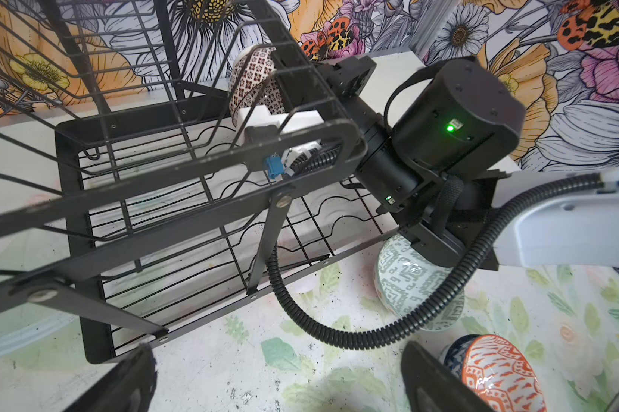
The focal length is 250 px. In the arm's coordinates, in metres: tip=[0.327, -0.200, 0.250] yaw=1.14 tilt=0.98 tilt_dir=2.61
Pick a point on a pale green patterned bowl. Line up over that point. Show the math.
Pale green patterned bowl: pixel (406, 278)
Spot straight below the gripper: (247, 364)
Gap right in the picture: about 0.227 m
Gap up in the picture: about 0.101 m
Picture right, in the arm's axes = (cos(yaw), sin(yaw)) = (cos(1.14), sin(1.14)) = (0.418, 0.909)
Picture up, in the arm's axes = (-sin(yaw), cos(yaw)) = (-0.909, 0.418)
Move = gap right * picture right + gap up * picture up = 0.227 * (0.418, 0.909) + 0.101 * (-0.909, 0.418) = (0.003, 0.249) m
Target = tip + move = (0.327, -0.200) + (0.003, 0.249) = (0.330, 0.049) m
Distance to move = sqrt(0.003^2 + 0.249^2) = 0.249 m
Lined up already (within 0.02 m)? 0.249 >= 0.02, so no
